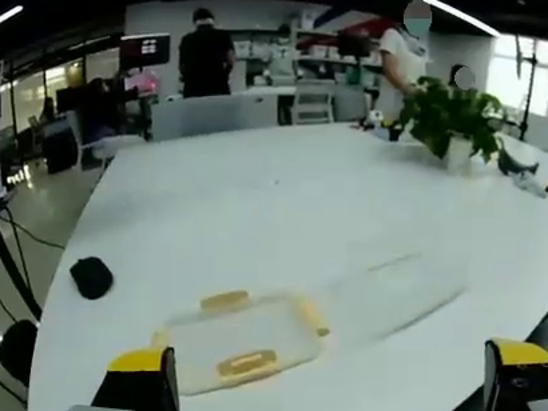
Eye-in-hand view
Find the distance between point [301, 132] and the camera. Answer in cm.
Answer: About 113.3 centimeters.
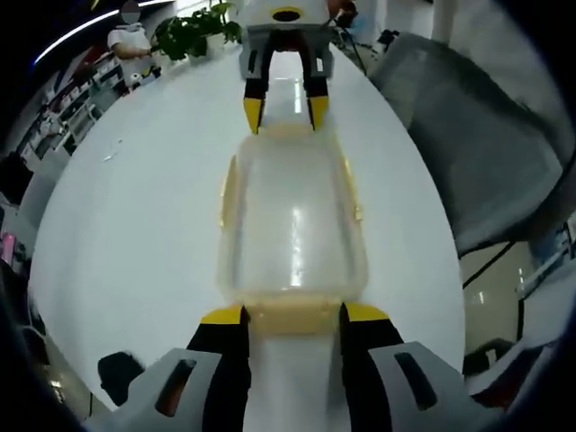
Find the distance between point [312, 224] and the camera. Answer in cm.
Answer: About 17.0 centimeters.
